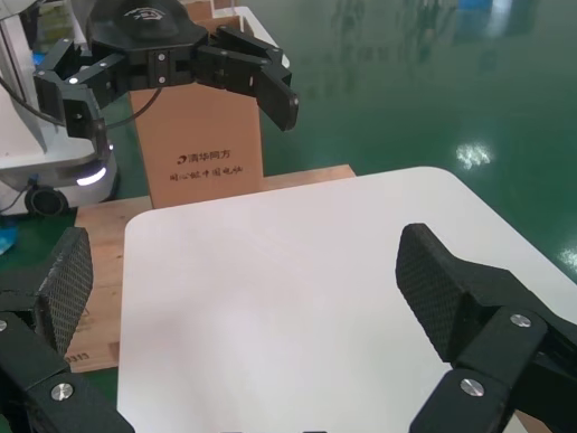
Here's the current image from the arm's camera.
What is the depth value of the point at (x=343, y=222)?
81.1 cm.
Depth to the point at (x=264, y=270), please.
70.9 cm.
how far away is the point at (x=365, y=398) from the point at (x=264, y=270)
23.2 cm.
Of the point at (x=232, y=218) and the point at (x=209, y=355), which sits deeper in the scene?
The point at (x=232, y=218).
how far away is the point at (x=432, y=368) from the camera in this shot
59.3 cm.
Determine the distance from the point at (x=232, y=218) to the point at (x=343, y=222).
18.1 cm.
